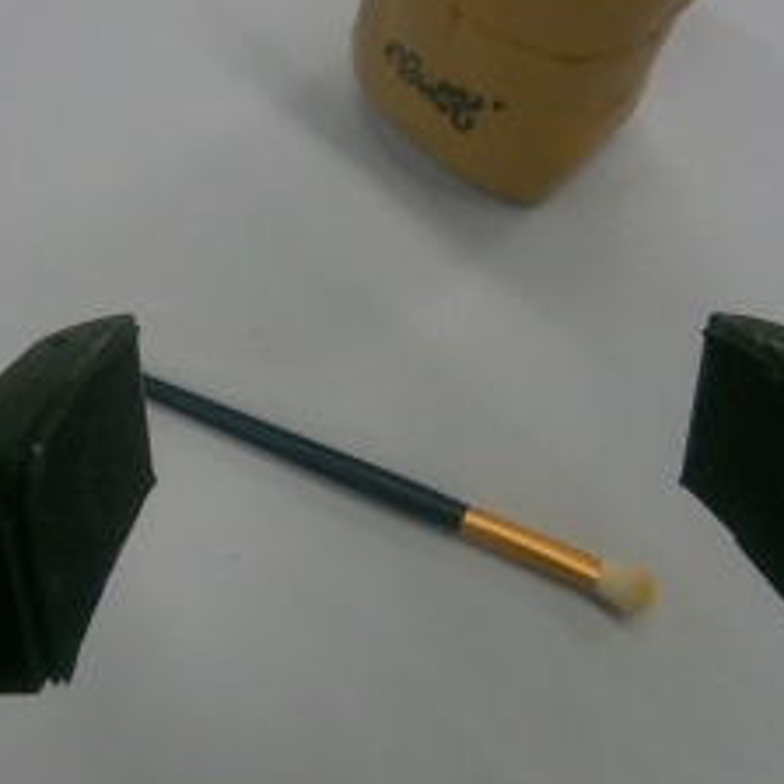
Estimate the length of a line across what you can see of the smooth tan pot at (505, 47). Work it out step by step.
Real size ≈ 7.8 cm
Opposite edges: (362, 82), (645, 82)
Apparent size = 645 - 362 = 283 px
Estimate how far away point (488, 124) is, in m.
0.20
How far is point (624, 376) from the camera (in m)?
0.20
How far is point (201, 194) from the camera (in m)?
0.22
